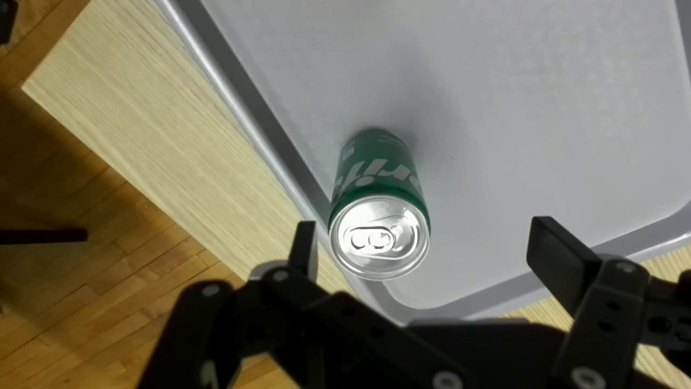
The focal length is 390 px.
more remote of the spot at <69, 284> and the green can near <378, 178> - the spot at <69, 284>
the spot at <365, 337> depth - 8.1 centimeters
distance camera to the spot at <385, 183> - 20.5 centimeters
